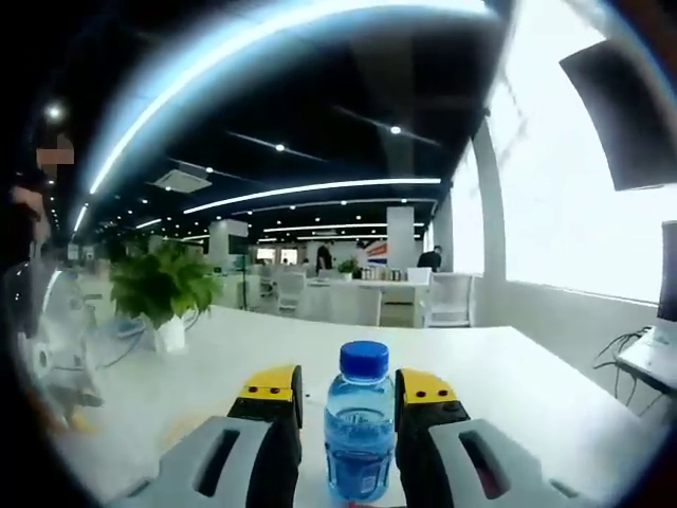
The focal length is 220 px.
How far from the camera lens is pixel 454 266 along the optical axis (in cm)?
364.6

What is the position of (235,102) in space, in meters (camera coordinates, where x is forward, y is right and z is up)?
(1.843, -1.282, 1.820)

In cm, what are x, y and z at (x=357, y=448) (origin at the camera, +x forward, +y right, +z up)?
(13.6, 0.8, -15.3)

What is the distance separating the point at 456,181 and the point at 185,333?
4.208 metres

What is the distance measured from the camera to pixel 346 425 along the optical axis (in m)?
0.141

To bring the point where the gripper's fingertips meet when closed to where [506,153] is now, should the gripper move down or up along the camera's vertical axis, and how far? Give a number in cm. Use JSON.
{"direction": "up", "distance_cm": 102.9}

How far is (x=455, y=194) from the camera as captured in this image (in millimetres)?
3650

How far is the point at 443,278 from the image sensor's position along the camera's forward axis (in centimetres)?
194.5

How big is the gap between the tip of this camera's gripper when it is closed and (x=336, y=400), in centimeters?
6.1

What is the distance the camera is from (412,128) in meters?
2.555

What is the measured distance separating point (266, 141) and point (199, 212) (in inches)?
109.85

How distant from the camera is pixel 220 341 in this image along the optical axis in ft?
2.188

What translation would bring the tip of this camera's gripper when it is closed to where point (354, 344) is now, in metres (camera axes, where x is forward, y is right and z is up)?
(0.054, -0.005, -0.016)

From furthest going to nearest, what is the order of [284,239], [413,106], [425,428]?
[284,239] → [413,106] → [425,428]

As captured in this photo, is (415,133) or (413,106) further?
(415,133)

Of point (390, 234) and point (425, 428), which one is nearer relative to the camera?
point (425, 428)

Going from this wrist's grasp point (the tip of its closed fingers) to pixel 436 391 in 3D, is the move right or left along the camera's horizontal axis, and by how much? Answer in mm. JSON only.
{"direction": "right", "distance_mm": 25}

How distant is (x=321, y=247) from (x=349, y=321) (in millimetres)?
3471

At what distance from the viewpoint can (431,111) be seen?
217.9cm

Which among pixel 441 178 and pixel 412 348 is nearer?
pixel 412 348

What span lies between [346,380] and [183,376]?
19.34 inches

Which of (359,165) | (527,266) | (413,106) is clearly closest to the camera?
(527,266)

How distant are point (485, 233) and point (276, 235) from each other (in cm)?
410.8

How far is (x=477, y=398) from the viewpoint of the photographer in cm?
34.1

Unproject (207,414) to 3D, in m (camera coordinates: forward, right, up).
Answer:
(0.274, -0.252, -0.277)

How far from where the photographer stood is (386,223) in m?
4.875

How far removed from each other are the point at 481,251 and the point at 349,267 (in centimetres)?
231.7
